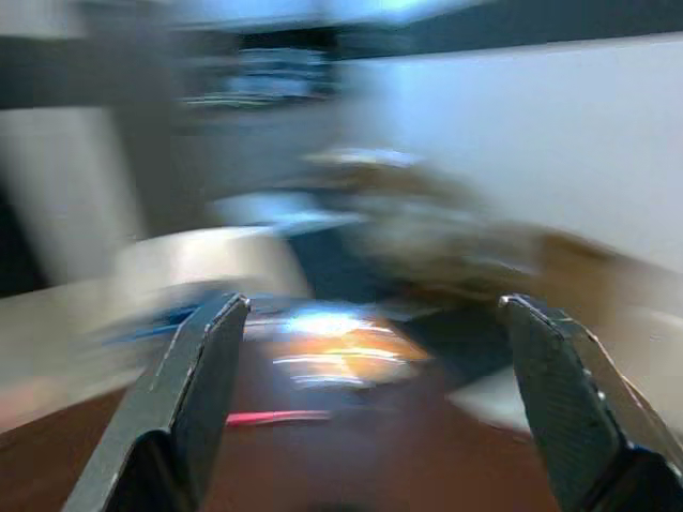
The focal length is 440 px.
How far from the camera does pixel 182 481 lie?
7.2cm

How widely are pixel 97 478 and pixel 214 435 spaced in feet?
0.08

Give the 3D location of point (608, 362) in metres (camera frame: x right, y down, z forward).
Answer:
(0.051, 0.020, 0.082)

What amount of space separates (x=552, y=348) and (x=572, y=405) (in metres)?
0.01

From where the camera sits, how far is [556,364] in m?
0.08

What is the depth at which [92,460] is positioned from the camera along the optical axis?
0.201ft

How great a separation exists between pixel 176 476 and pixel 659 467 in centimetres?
7.4

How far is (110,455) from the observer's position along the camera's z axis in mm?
64

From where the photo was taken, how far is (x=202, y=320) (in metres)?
0.09

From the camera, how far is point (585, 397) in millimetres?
74

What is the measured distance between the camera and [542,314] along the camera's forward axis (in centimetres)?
9.6

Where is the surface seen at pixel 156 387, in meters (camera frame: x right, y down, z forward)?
(-0.031, 0.022, 0.074)

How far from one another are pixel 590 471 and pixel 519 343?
0.106 feet

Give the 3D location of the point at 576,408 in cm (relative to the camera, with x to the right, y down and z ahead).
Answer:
(4.2, 2.7, 7.7)

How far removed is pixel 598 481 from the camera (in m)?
0.07

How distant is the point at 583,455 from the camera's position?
0.07 meters
